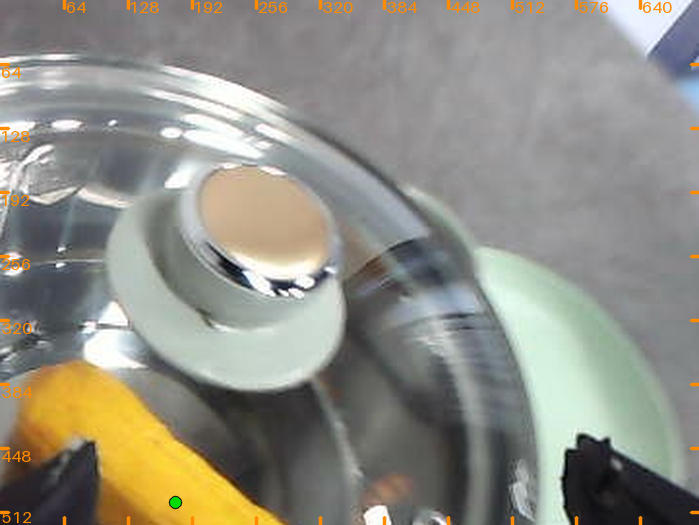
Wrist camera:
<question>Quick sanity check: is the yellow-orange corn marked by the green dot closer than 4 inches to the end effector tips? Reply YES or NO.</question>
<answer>NO.</answer>
